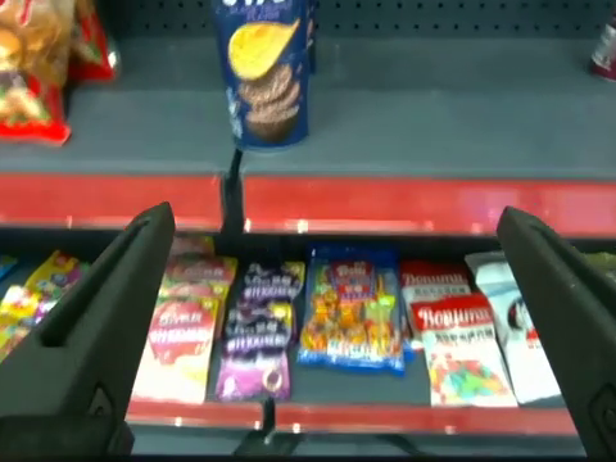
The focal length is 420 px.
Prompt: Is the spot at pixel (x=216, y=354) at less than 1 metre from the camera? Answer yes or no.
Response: yes

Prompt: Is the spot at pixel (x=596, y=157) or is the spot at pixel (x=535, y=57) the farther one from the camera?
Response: the spot at pixel (x=535, y=57)

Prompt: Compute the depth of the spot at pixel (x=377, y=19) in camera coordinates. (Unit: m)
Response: 0.522 metres

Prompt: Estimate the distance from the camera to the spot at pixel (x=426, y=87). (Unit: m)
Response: 0.429 metres

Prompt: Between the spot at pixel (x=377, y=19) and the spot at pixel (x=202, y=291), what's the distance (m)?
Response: 0.485 metres

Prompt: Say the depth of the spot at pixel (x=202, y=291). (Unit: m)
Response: 0.706 metres

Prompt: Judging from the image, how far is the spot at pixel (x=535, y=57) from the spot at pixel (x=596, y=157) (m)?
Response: 0.206 metres

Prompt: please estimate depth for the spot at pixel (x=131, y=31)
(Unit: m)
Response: 0.541 metres

